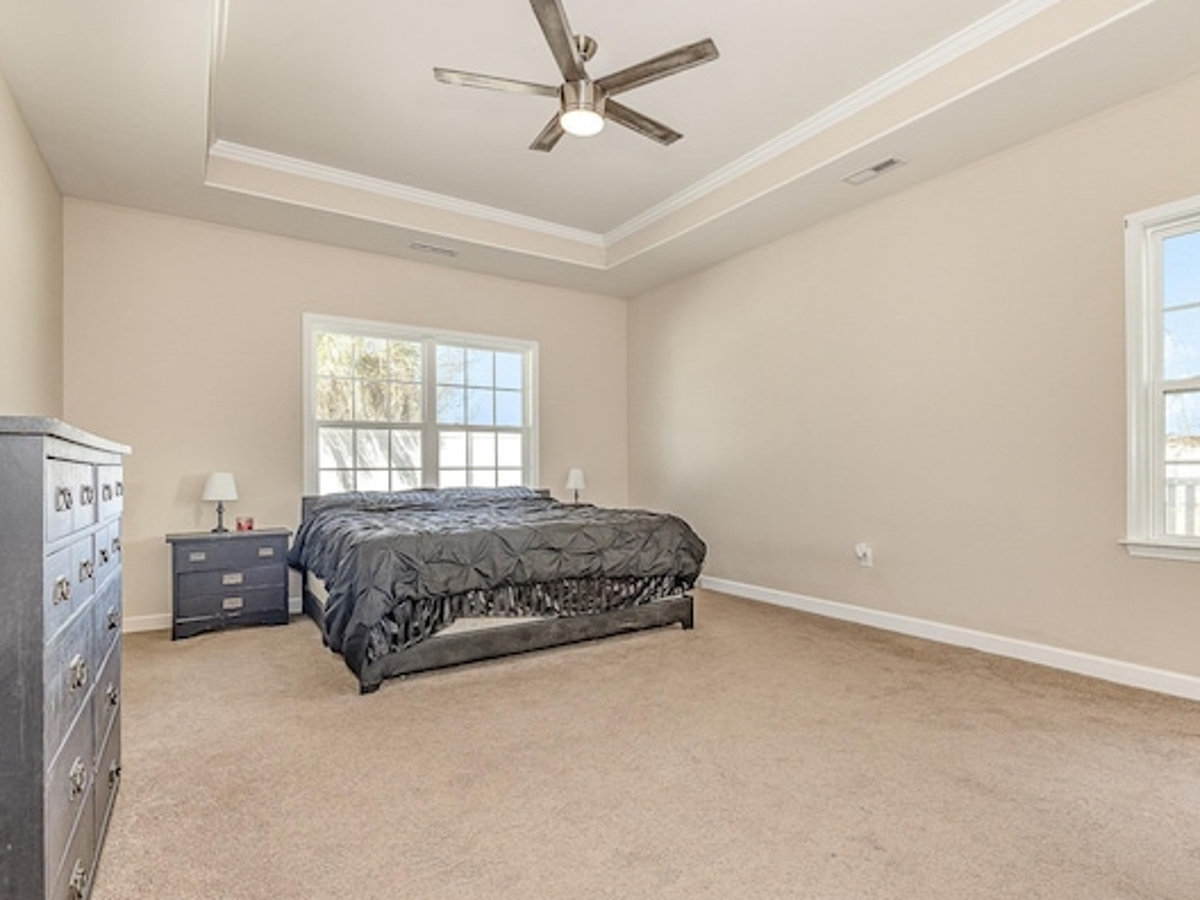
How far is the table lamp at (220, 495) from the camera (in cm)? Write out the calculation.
Edge pixels: (230, 472), (211, 531)
Physical size ≈ 39.1 cm
Size in pixels = √((230 − 211)² + (531 − 472)²) = 62 px
Focal length ≈ 670 px
Depth = focal length × physical size / size in pixels = 670 × 39.1 / 62 = 422.5 cm
